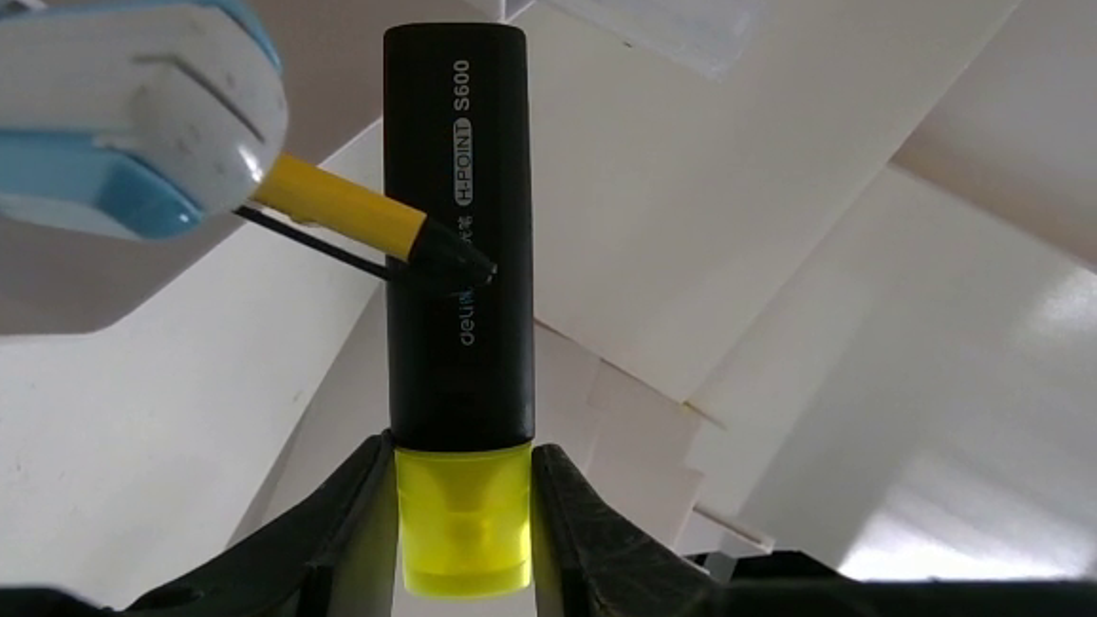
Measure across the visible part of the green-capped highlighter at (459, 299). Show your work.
Physical size ≈ 9.9 cm
Endpoints: (454, 24), (466, 597)
Size in pixels = sqrt((466 - 454)^2 + (597 - 24)^2) = 573 px
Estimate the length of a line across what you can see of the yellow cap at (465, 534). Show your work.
Physical size ≈ 2.7 cm
Endpoints: (463, 452), (467, 596)
Size in pixels = sqrt((467 - 463)^2 + (596 - 452)^2) = 144 px
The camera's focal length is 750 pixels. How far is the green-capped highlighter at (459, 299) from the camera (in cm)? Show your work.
Distance = focal length * physical size / size in pixels = 750 * 9.9 / 573 = 13.0 cm
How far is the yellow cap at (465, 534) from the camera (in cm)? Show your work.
Distance = focal length * physical size / size in pixels = 750 * 2.7 / 144 = 14.1 cm
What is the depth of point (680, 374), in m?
0.972
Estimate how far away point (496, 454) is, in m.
0.132
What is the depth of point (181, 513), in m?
0.580
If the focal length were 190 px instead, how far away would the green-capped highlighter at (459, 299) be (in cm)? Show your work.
Distance = focal length * physical size / size in pixels = 190 * 9.9 / 573 = 3.3 cm
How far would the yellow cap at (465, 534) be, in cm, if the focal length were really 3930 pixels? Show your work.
Distance = focal length * physical size / size in pixels = 3930 * 2.7 / 144 = 73.7 cm
